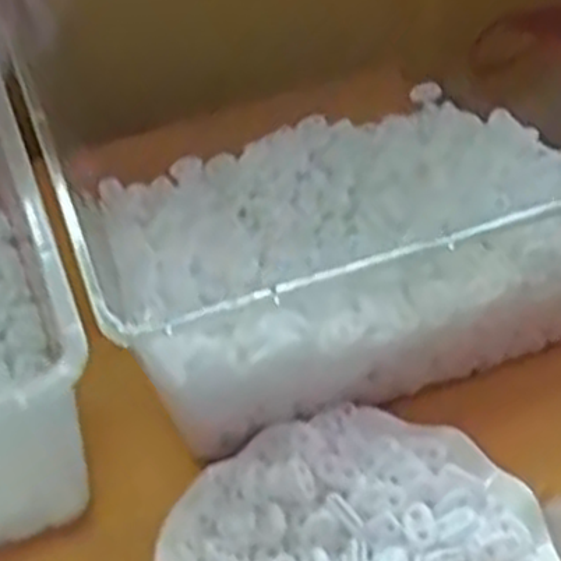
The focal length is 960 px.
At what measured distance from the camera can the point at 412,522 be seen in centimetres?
44.2

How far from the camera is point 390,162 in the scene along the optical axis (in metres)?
0.609

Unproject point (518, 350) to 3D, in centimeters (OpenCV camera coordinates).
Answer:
(13.3, 3.9, 52.9)

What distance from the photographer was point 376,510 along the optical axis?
0.449 meters

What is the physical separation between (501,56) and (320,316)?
0.461 m

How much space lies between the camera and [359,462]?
467mm

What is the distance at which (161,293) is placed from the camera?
487 mm

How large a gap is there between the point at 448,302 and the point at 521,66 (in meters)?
0.440

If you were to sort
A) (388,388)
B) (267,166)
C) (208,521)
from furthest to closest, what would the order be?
(267,166) → (388,388) → (208,521)

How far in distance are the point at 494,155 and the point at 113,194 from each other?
24.6 cm

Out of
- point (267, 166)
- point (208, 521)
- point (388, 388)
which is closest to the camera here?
point (208, 521)

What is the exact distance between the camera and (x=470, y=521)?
443 mm

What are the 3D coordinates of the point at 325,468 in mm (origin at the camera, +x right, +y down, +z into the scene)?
(22, 92, 466)

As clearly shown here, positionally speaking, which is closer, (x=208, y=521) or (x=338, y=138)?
(x=208, y=521)

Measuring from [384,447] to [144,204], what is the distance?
24.1 cm

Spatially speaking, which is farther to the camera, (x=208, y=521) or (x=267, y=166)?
(x=267, y=166)

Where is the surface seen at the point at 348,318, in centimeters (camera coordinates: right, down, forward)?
(3.3, 1.9, 46.5)

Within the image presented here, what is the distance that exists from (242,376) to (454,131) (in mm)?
251

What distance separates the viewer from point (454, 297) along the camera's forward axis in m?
0.468

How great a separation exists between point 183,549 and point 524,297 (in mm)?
212

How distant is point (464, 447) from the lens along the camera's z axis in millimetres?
476

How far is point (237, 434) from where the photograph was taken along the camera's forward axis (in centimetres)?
48.7
